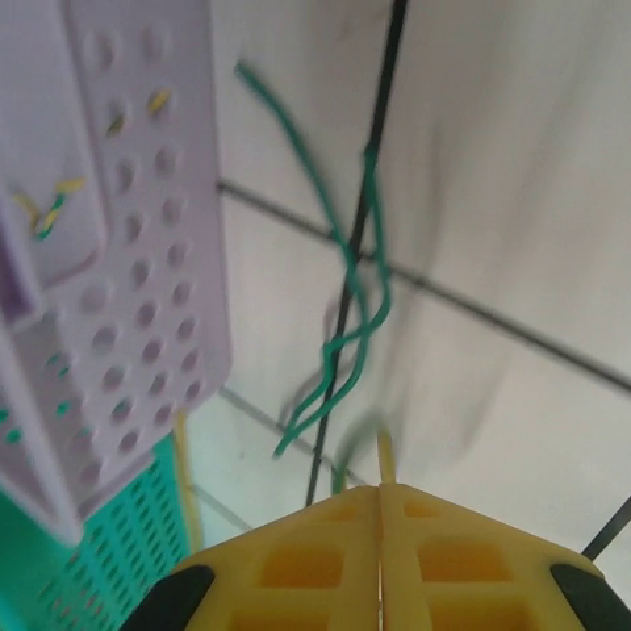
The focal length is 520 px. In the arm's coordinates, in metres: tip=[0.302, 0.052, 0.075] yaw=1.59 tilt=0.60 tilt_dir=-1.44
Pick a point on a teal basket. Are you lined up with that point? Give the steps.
Teal basket: pixel (15, 579)
Going straight down, the gripper lands at: (513, 343)
Offset right in the image ~ -0.141 m
Offset up in the image ~ -0.096 m
Image right, in the arm's axes = (cos(yaw), sin(yaw)) = (cos(1.59), sin(1.59)) = (-0.019, 1.000)
Image up, in the arm's axes = (-sin(yaw), cos(yaw)) = (-1.000, -0.019)
Move = offset right * image right + offset up * image up = -0.141 * (-0.019, 1.000) + (-0.096) * (-1.000, -0.019) = (0.099, -0.139) m
New position = tip + move = (0.302, 0.052) + (0.099, -0.139) = (0.401, -0.087) m
Distance to move = sqrt(0.099**2 + (-0.139)**2) = 0.171 m
Lined up (within 0.02 m)? 0.171 >= 0.02, so no
